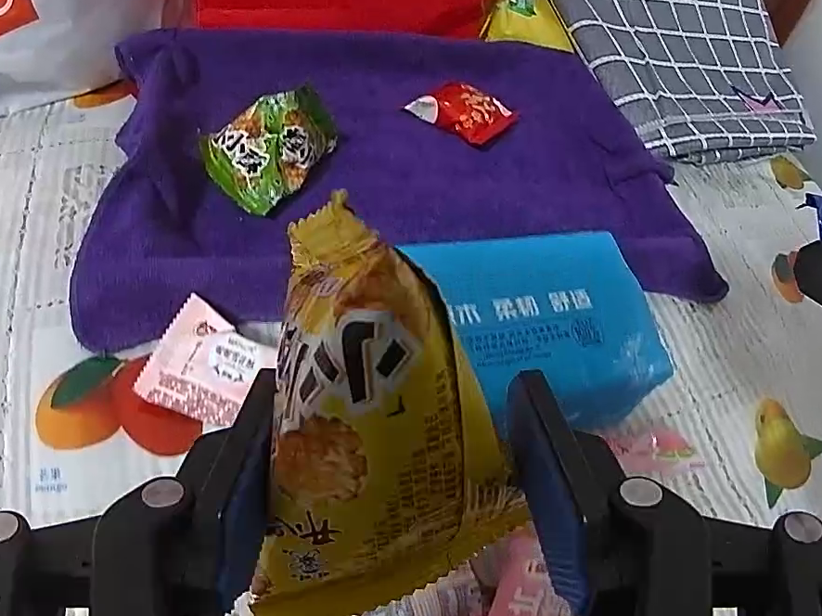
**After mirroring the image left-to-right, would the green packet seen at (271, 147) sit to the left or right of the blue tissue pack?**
right

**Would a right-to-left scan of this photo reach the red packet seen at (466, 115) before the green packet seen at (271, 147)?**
yes

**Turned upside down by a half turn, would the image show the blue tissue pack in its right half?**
no

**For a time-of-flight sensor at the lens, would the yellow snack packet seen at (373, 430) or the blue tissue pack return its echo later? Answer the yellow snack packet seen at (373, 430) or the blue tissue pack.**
the blue tissue pack

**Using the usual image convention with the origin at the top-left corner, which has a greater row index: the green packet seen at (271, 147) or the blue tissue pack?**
the blue tissue pack

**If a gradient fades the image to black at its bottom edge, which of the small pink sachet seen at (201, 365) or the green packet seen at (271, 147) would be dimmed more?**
the small pink sachet

